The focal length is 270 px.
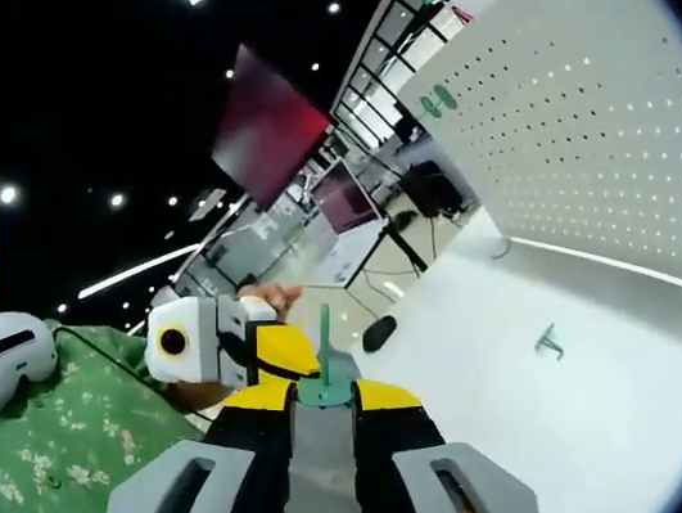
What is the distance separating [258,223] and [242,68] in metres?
4.97

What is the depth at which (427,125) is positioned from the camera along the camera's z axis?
1.419ft

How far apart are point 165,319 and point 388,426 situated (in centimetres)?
19.5

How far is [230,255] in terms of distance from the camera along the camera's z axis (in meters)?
5.39

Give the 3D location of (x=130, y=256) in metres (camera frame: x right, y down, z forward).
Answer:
(-3.917, 0.005, 3.960)

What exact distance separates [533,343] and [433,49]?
14.146 feet

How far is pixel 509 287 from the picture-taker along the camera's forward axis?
1.364ft

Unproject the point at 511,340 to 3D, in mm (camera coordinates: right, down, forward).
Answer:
(258, 124, 336)

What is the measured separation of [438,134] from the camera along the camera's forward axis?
42.8 centimetres

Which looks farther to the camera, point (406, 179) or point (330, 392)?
point (406, 179)

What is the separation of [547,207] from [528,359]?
0.22m

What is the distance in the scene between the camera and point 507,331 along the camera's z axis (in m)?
0.35

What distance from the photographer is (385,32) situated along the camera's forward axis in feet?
10.77

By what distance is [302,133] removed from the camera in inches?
26.11

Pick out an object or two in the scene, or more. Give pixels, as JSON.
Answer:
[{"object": "white table", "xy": [574, 413]}, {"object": "white perforated mounting plate", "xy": [588, 130]}]

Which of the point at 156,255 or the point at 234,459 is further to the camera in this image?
the point at 156,255

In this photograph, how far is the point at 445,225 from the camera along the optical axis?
2.57 m

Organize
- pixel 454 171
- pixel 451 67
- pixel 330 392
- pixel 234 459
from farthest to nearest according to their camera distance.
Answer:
pixel 454 171 → pixel 451 67 → pixel 330 392 → pixel 234 459
